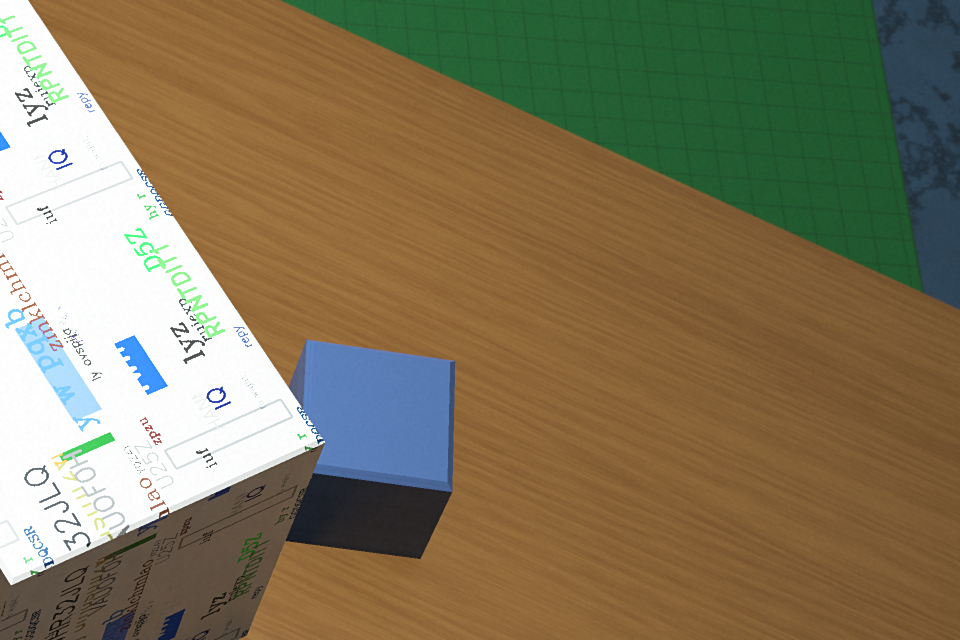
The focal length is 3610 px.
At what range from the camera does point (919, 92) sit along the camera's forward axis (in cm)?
248.6

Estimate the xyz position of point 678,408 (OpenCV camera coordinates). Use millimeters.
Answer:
(42, 19, 759)

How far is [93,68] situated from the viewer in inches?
30.30

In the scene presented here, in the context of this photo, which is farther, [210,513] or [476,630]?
[476,630]

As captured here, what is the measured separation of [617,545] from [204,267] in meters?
0.126

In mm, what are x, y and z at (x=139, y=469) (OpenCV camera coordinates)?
(-60, 26, 630)

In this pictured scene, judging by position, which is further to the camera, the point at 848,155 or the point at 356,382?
the point at 848,155

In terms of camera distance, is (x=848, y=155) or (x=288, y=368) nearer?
(x=288, y=368)

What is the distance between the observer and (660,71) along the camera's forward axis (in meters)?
1.616

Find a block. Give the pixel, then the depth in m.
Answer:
[375, 448], 0.700 m

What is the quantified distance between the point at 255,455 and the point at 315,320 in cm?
11.4

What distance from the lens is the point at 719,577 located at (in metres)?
0.739

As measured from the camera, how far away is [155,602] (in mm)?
660

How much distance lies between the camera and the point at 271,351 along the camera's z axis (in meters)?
0.742

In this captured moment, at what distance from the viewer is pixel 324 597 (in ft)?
2.344

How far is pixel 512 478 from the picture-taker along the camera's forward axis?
29.13 inches

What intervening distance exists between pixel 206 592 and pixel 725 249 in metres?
0.167
